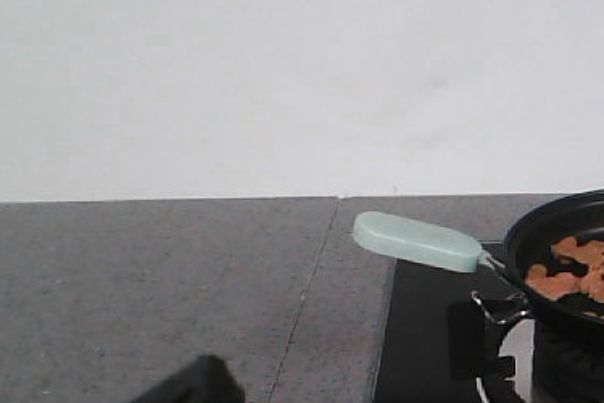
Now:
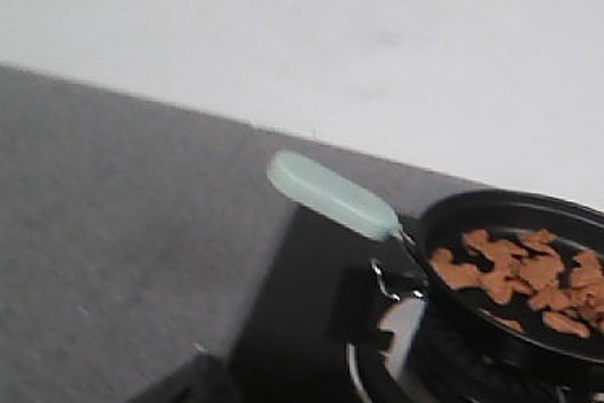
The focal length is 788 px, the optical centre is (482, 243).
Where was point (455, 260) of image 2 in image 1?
[549, 272]
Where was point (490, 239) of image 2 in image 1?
[578, 244]
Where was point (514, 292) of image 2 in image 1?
out of view
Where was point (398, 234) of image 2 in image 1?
[487, 262]
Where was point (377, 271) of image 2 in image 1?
[478, 302]
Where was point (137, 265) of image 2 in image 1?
[269, 352]
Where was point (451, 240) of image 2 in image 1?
[542, 255]
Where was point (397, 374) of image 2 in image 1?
[527, 396]
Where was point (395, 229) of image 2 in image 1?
[482, 258]
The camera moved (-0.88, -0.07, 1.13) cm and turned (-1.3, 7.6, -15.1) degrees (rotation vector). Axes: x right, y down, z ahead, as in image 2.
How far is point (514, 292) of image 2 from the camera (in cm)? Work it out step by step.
Match in image 1: out of view, so can't triangulate
Depth by eye ≈ 41.7 cm
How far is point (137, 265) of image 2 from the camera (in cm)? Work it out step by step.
Match in image 1: (269, 352)
Lens distortion: small
Corrected for the turn = (269, 352) rotated by (1.3, -7.6, 15.1) degrees = (134, 263)
Shift in x = 134 - 137 = -3 px, too small to triangulate
Depth by eye ≈ 46.2 cm
